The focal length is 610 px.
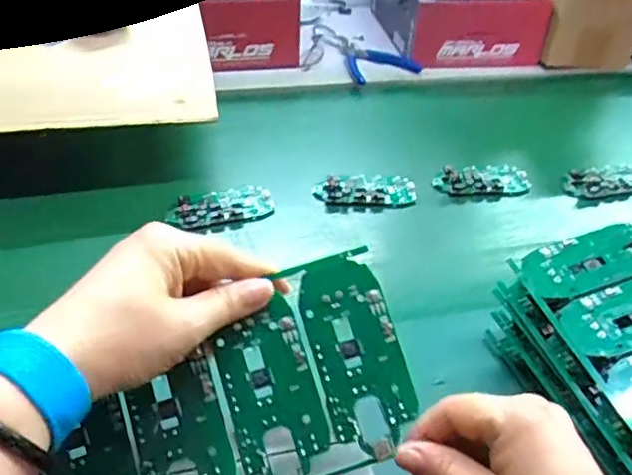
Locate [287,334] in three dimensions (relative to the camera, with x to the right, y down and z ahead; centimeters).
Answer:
(-1.5, 5.0, 31.6)

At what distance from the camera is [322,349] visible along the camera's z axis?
0.317 metres

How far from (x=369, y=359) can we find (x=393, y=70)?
1.811 ft

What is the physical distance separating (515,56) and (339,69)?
237mm

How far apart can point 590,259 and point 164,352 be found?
0.297 metres

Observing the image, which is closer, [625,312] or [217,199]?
[625,312]

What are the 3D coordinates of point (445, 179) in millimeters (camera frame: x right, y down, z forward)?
(130, -59, 612)

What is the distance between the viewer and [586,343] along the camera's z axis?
37.3cm

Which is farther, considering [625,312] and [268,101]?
[268,101]

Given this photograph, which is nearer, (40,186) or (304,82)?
(40,186)

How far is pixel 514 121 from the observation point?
788mm

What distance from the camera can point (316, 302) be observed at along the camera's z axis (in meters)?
0.319

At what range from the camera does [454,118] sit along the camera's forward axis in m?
0.775

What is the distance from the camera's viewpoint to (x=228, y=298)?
299mm

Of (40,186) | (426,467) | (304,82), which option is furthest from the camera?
(304,82)

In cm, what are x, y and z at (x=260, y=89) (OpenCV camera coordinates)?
(-6.9, -18.6, 76.4)

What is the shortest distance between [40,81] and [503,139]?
54.8cm

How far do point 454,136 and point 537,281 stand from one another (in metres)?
0.403

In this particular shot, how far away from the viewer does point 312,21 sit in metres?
0.884

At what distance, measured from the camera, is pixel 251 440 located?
30.4 centimetres

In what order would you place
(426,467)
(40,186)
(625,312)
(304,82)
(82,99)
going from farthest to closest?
(304,82) → (40,186) → (82,99) → (625,312) → (426,467)

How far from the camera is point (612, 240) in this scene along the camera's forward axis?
422 mm

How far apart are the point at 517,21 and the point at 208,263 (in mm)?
657
